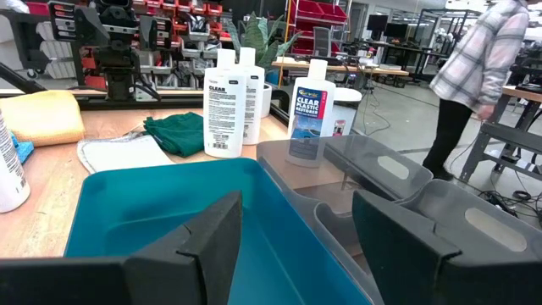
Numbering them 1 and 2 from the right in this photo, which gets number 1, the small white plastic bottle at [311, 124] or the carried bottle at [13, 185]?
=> the small white plastic bottle
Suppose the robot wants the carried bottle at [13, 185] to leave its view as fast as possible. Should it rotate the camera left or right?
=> right
